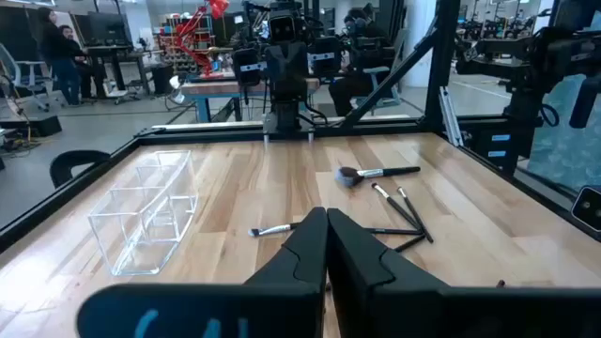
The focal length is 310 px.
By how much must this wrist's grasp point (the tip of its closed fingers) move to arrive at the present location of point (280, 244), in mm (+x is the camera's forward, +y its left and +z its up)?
(263, 37, -70)

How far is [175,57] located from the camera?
4.41m

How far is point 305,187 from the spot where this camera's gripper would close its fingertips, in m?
0.40

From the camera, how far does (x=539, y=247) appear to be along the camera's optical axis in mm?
347

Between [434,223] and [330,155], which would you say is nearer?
[434,223]

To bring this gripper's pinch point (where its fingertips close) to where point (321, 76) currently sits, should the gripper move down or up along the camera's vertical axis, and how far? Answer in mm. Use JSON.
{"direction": "up", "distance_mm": 195}

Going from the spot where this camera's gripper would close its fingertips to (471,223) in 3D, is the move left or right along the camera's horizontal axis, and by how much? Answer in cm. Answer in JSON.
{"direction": "right", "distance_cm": 21.1}

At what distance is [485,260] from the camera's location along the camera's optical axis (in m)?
0.33

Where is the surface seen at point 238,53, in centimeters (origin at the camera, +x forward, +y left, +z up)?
(53.5, 11.4, 20.8)

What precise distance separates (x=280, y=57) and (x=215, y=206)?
27.0cm

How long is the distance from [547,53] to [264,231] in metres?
0.75

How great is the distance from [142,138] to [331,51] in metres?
0.50

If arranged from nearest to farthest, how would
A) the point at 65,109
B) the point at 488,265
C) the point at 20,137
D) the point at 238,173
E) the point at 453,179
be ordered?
the point at 488,265
the point at 453,179
the point at 238,173
the point at 20,137
the point at 65,109

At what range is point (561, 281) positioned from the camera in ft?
0.99

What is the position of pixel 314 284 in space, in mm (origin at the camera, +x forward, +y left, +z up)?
(56, -2, -21)

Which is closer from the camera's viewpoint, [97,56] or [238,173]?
[238,173]

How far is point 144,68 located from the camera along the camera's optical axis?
4606 millimetres

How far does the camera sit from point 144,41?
4.43m

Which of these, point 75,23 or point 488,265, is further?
point 75,23

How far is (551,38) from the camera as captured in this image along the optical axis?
659 millimetres

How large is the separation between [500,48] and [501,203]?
1.602ft

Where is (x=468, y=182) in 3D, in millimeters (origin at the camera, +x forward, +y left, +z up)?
(499, -273, -18)

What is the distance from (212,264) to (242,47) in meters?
0.40

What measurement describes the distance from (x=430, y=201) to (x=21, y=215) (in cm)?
58.8

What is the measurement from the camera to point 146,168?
0.60 m

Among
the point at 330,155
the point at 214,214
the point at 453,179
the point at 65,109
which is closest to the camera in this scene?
the point at 214,214

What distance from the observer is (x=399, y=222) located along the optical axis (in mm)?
406
